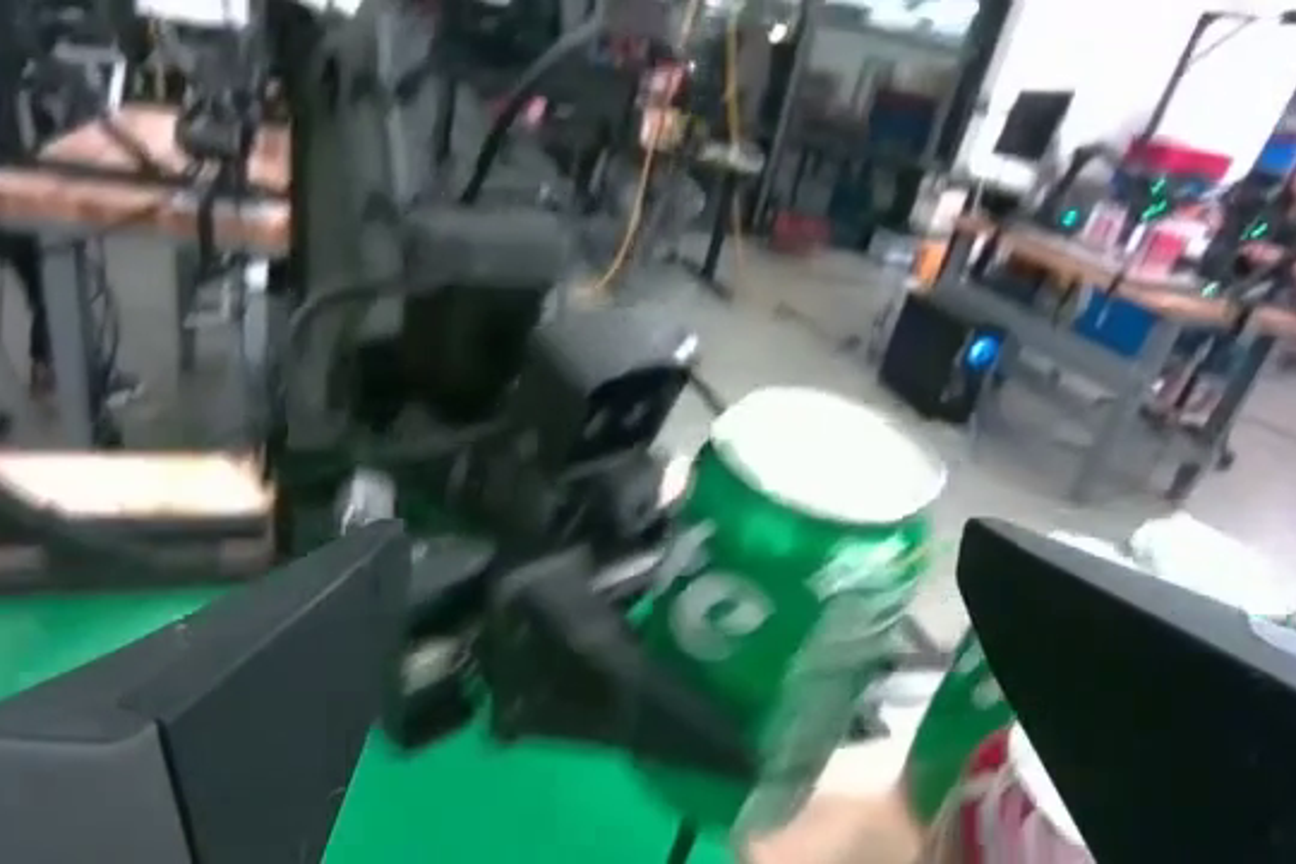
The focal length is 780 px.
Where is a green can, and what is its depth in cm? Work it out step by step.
Position in the image: (795, 560)
Edges: (661, 574), (889, 650)
Apparent size = √((889 - 661)² + (650 - 574)²) = 240 px
Physical size ≈ 5.9 cm
Depth = focal length · physical size / apparent size = 780 · 5.9 / 240 = 19.2 cm
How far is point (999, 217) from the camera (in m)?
3.564
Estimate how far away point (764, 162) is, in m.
4.881
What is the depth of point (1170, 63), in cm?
346.3
